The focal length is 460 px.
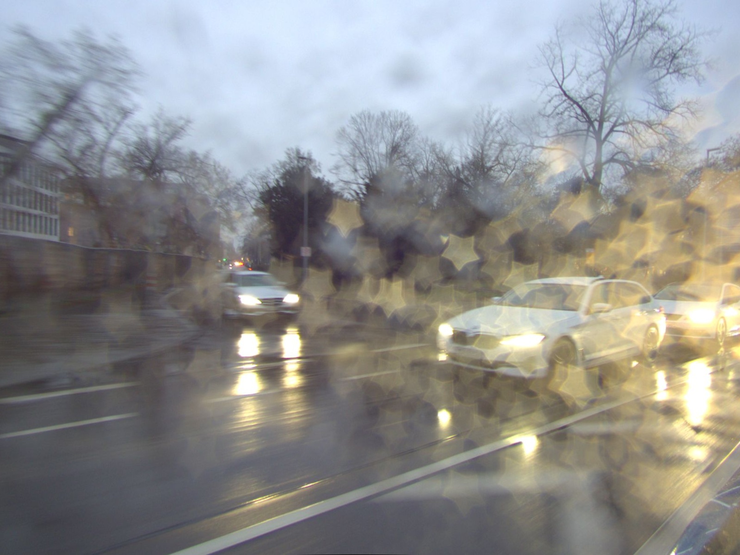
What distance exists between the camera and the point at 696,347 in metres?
10.5

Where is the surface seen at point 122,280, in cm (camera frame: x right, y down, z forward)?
(-1346, 12, 2458)

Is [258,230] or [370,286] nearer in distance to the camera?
[370,286]

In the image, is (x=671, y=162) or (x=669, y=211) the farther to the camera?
(x=671, y=162)

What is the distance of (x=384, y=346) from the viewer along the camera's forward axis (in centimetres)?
931

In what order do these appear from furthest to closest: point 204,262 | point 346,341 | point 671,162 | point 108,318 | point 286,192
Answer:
point 204,262 > point 286,192 > point 671,162 > point 108,318 > point 346,341

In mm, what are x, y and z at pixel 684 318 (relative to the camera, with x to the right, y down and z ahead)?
(7076, 897, 10558)

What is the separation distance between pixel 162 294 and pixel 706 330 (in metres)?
21.5

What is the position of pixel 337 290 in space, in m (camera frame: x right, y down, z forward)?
(-2.05, 0.77, 28.76)

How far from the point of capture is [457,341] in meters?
6.85

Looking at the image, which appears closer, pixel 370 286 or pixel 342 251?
pixel 370 286

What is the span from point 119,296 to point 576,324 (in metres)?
23.6

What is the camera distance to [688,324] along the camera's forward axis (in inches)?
413

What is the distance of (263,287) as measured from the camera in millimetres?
14544

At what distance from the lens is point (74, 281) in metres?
17.4

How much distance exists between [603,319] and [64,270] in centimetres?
1726

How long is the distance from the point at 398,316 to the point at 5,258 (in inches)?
742

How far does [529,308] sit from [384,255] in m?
23.3

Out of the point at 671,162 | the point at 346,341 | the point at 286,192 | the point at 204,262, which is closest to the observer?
the point at 346,341

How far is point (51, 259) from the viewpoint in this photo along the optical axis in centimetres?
1495

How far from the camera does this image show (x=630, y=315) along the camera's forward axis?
7596 millimetres

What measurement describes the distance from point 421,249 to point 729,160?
2618 cm

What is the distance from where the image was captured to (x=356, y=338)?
10.4 m
